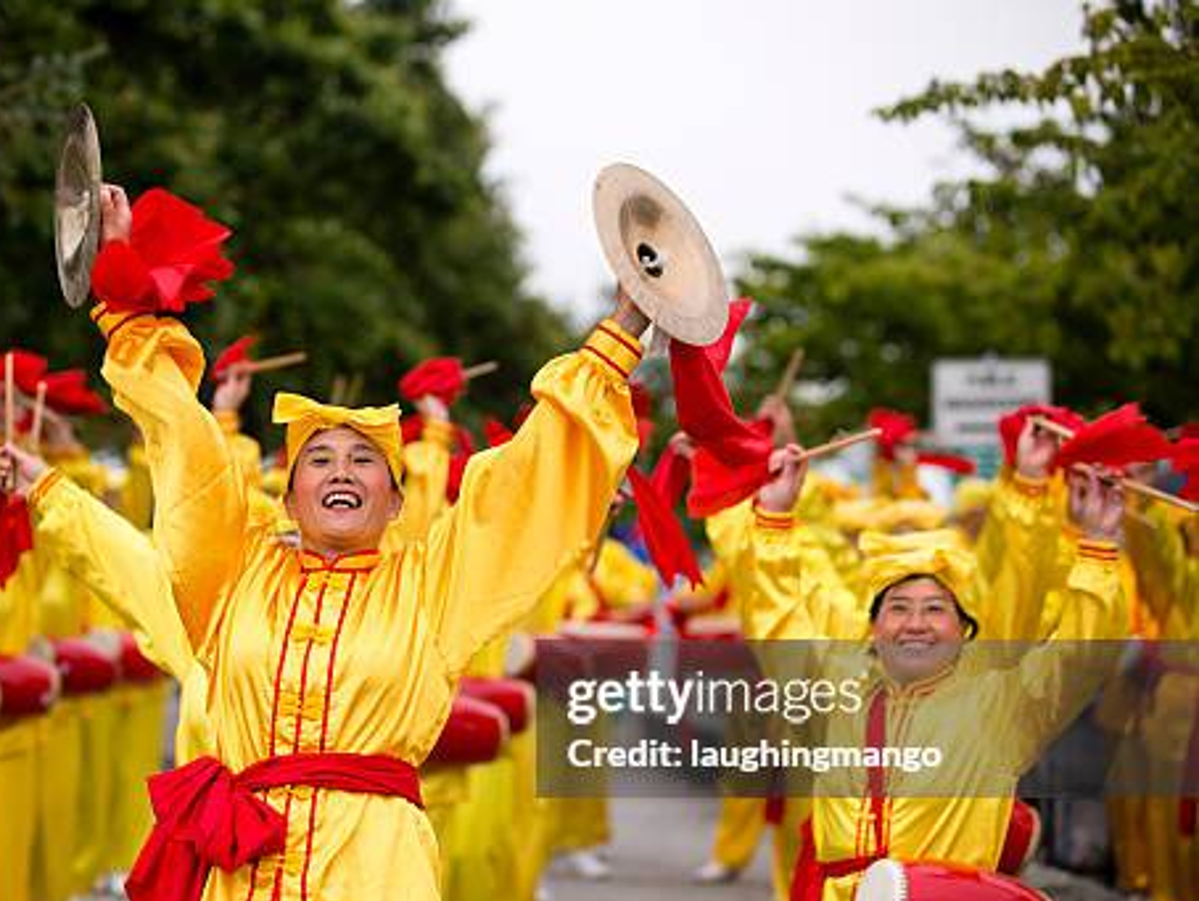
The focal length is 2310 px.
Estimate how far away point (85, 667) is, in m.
11.688
